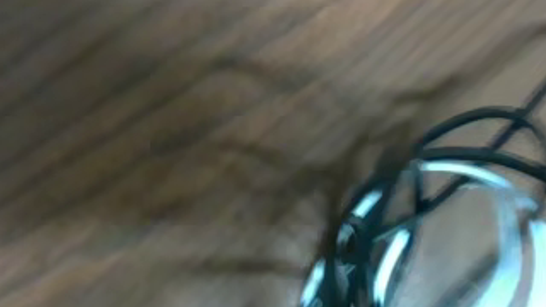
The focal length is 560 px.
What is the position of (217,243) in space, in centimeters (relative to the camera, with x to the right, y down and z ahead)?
(-2.0, 3.3, 21.0)

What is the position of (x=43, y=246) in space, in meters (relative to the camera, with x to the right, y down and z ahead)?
(-0.079, 0.033, 0.209)

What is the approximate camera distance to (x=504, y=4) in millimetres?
222

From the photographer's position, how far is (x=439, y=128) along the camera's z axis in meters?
0.216

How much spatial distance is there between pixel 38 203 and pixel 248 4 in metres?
0.105

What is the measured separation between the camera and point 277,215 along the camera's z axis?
0.693 ft

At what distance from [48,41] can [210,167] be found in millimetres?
72

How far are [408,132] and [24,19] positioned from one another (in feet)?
0.476

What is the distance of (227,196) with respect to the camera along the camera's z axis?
21.2 centimetres

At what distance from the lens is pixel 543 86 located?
0.716 ft

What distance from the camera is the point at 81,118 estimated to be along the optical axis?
0.707ft

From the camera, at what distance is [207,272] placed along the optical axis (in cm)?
20.8

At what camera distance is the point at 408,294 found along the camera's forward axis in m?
0.207

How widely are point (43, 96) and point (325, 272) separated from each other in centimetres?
11.9

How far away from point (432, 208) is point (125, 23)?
0.441ft

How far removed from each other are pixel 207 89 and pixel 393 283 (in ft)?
0.335

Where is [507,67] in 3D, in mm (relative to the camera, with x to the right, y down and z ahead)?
(96, -36, 219)

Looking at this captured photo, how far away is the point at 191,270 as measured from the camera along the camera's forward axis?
0.684 feet
